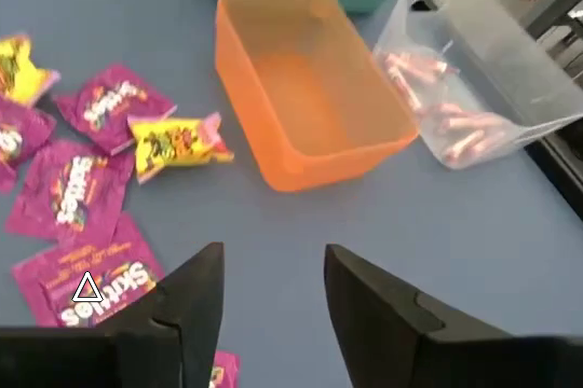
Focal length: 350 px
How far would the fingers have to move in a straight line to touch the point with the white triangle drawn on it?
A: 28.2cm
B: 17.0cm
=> B
